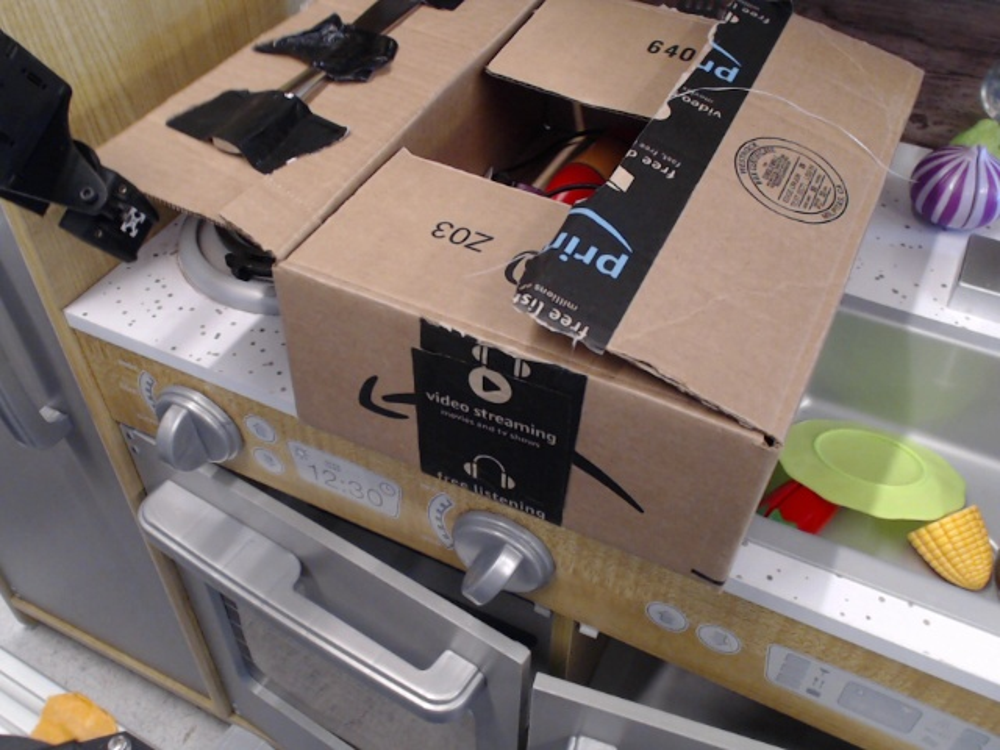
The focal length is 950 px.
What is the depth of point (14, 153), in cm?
35.3
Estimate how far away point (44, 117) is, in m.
0.359
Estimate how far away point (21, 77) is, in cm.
34.1
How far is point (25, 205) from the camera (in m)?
0.428
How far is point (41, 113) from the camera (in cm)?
35.7
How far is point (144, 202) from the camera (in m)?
0.394
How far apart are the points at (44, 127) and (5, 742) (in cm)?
22.3
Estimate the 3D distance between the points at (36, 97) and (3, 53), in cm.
2.4
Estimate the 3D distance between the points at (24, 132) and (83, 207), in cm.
3.5
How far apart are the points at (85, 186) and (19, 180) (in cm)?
2.7
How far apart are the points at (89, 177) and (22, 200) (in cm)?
9.2
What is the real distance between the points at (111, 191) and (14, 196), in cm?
9.3
